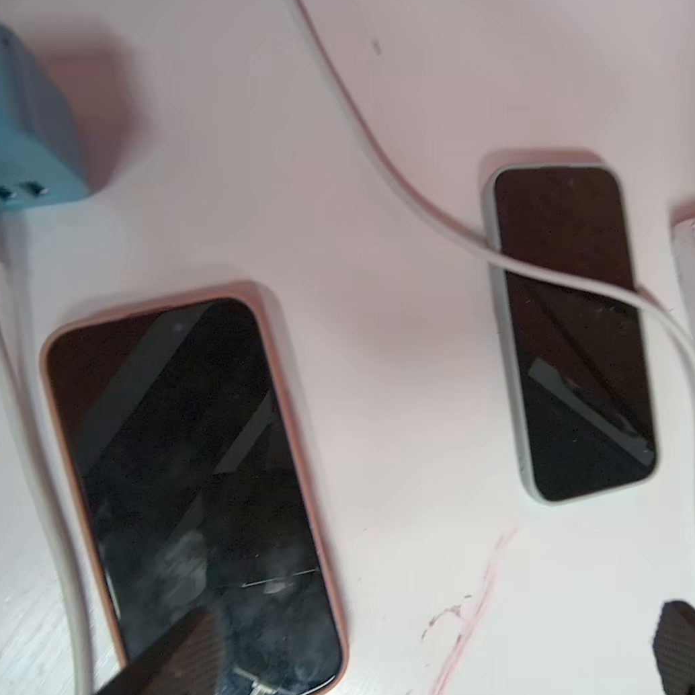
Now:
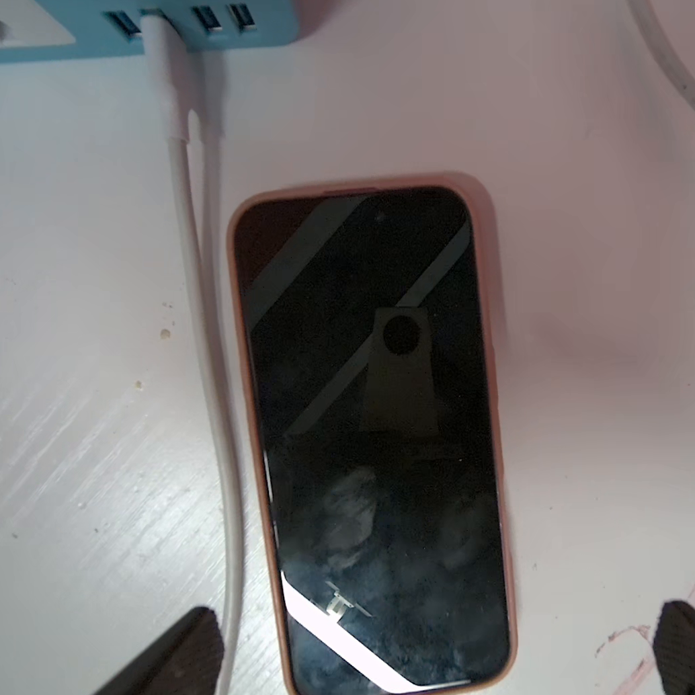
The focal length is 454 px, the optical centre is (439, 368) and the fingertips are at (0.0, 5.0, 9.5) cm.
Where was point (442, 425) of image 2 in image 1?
[255, 482]
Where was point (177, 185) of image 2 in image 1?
out of view
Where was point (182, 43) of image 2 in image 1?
out of view
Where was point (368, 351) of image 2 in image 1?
[184, 436]
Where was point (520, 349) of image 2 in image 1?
[319, 411]
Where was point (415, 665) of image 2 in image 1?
[262, 689]
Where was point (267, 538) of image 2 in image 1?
[108, 615]
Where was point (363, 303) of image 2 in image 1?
[175, 397]
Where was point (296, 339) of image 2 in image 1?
[120, 438]
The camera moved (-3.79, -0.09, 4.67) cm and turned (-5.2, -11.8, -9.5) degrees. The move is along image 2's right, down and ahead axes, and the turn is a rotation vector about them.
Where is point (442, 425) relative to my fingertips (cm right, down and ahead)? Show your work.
In image 1: (255, 482)
Lens distortion: small
With the camera's turn undone = (255, 482) rotated by (5.2, 11.8, 9.5) degrees = (347, 412)
Parallax in x = 347 - 442 = -95 px
Pixels from centre = 347 - 439 = -92 px
Depth = (focal length · move right - pixels from centre · move ahead) / parallax = (454 · (-3.79) - (-92) · 4.67) / (-95) = (-1720.66 - (-429.64)) / (-95) = -1291.02 / (-95) = 13.6 cm
Right of the camera = (x - centre x) · depth / focal length = (442 - 439) · 13.6 / 454 = 0.1 cm
Down from the camera = (y - centre y) · depth / focal length = (425 - 368) · 13.6 / 454 = 1.7 cm
From the fingertips = (right, down, depth) - fingertips = (0.1, 1.7, 13.6) - (0.0, 5.0, 9.5) = (0.1, -3.3, 4.1) cm
Between the fingers? no
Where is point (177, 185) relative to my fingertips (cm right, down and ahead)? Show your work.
In image 1: out of view, so can't triangulate
Depth ≈ 13.0 cm
Right of the camera ≈ -7.5 cm
Down from the camera ≈ -4.9 cm
From the fingertips = (right, down, depth) - fingertips = (-7.5, -4.9, 13.0) - (0.0, 5.0, 9.5) = (-7.5, -9.9, 3.5) cm
Between the fingers? no
